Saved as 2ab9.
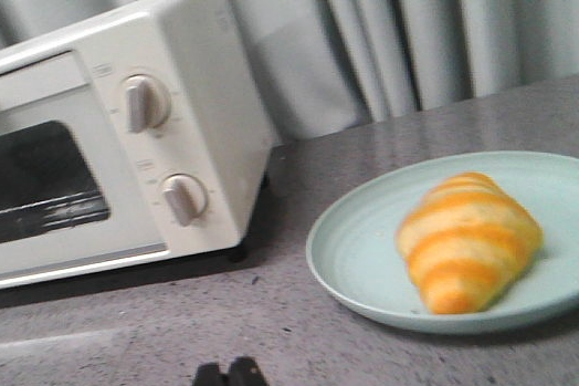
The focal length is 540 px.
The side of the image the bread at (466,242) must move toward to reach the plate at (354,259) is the left.
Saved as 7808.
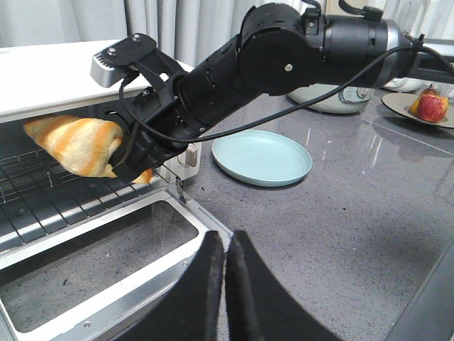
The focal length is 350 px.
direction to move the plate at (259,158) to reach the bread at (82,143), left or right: left
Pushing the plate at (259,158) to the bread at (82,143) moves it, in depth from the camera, closer
